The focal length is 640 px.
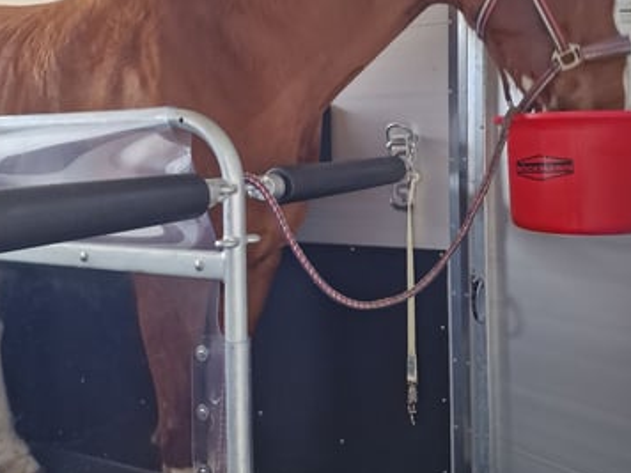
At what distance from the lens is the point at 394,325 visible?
1.49 meters

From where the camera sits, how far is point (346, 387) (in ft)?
5.14

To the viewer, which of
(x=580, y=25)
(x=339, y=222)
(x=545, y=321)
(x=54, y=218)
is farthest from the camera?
(x=339, y=222)

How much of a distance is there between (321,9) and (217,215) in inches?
17.0

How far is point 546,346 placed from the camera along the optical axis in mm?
1299

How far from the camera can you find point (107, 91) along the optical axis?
48.1 inches

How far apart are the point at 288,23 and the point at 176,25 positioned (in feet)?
0.68

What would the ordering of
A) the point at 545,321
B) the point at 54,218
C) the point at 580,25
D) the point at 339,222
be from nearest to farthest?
the point at 54,218 → the point at 580,25 → the point at 545,321 → the point at 339,222

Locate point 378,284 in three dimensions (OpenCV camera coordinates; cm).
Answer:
(15, 11, 152)

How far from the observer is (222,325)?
0.83m

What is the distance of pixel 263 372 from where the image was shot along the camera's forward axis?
1.66m

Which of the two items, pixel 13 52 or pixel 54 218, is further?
pixel 13 52

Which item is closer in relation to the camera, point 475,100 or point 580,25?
point 580,25

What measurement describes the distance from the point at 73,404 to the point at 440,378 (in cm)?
87

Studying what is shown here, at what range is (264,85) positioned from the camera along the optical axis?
122 cm

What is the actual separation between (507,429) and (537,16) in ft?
2.80

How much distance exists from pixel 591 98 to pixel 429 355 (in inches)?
25.9

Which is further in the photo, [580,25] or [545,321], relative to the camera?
[545,321]

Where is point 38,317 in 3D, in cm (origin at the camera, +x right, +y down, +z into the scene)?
(-58, 17, 138)

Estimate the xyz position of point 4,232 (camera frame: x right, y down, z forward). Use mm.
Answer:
(-246, -4, 520)

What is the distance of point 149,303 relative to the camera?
1.13 meters

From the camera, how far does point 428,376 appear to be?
1449 millimetres

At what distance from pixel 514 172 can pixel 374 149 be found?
0.51m
